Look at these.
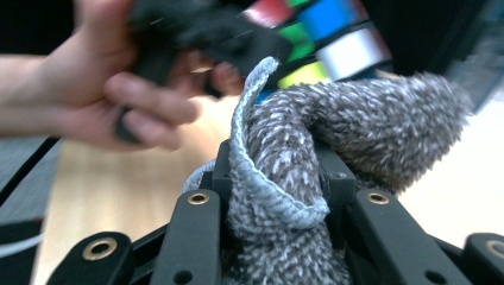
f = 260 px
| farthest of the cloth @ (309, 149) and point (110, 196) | point (110, 196) |
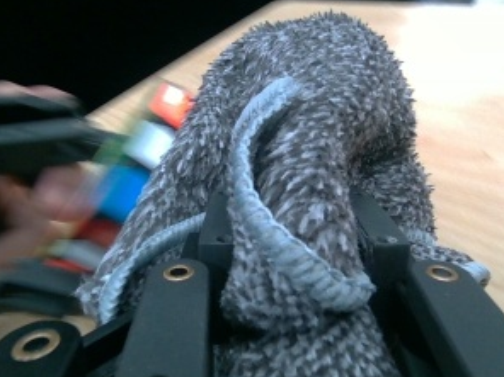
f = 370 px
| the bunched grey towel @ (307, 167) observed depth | 2.9 inches |
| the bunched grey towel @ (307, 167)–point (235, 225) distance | 0.7 inches |
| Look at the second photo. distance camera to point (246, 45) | 4.5 inches |
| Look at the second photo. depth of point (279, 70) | 3.8 inches |
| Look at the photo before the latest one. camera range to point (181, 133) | 7.8 inches |
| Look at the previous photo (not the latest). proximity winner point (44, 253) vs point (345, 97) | point (345, 97) |
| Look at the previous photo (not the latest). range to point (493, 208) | 10.4 inches |
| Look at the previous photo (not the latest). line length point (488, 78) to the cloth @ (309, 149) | 72.3 inches |
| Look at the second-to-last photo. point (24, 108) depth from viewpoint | 7.4 inches |
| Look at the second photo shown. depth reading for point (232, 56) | 4.4 inches |
